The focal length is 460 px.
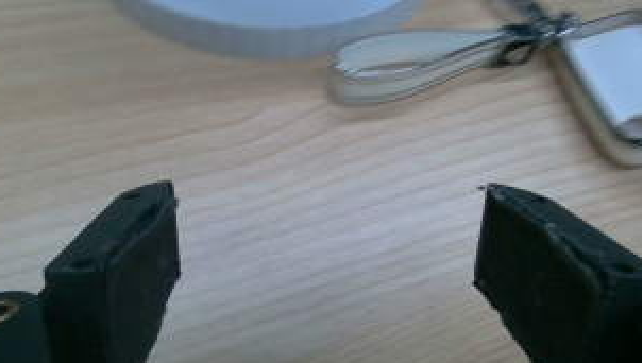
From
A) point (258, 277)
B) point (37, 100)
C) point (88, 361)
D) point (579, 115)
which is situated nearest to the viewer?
point (88, 361)

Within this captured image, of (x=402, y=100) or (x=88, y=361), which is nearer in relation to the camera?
(x=88, y=361)

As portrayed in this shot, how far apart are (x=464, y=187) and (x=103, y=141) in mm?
128

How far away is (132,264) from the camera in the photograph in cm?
7.4

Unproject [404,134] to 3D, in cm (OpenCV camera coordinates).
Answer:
(3.1, -1.7, 17.6)

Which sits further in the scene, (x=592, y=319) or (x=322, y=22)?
(x=322, y=22)

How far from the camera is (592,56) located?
192 mm

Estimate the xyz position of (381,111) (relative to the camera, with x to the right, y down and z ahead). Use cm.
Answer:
(2.3, -2.7, 18.1)

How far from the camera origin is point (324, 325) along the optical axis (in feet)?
0.435

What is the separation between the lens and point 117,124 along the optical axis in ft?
0.531

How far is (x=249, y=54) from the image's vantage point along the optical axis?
0.611 ft

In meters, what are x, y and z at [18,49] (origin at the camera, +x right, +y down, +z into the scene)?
(-0.121, -0.053, 0.175)

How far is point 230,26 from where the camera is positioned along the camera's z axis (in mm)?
178

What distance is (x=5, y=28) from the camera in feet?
0.594

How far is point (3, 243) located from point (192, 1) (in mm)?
114

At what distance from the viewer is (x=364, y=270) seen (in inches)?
5.66

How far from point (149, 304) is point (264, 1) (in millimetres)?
144

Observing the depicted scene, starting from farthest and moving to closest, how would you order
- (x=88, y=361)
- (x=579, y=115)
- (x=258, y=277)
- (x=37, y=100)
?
1. (x=579, y=115)
2. (x=37, y=100)
3. (x=258, y=277)
4. (x=88, y=361)

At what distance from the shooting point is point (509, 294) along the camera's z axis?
9.3 centimetres

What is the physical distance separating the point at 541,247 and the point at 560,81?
0.142m

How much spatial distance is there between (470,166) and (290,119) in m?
0.068
